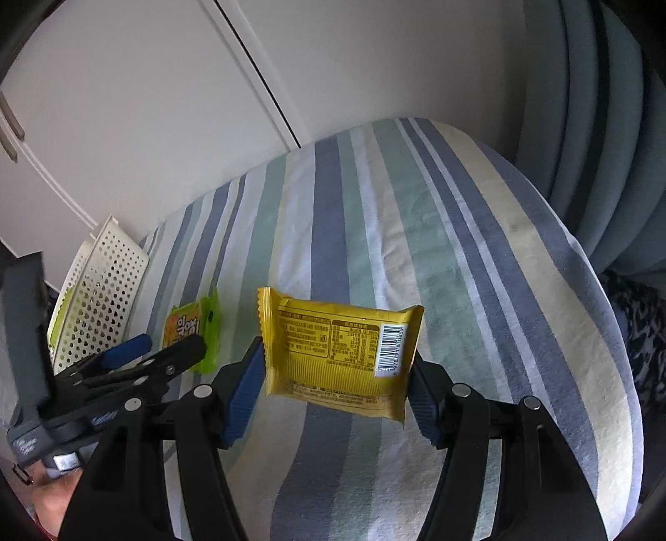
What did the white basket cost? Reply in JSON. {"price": null, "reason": "can't tell from the photo"}
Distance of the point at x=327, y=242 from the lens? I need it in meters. 0.218 meters
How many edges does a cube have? A cube has 12 edges.
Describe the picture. A black gripper is around a shiny yellow packet above a striped fabric surface, with a green packet, a white perforated basket and another gripper device to the left.
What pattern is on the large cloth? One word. Striped
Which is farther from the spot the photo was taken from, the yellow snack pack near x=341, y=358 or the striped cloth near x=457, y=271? the striped cloth
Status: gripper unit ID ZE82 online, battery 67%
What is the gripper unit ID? The gripper unit ID is ZE82.
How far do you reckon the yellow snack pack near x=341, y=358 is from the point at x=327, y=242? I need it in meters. 0.133 meters
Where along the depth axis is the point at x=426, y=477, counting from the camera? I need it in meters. 0.102 meters
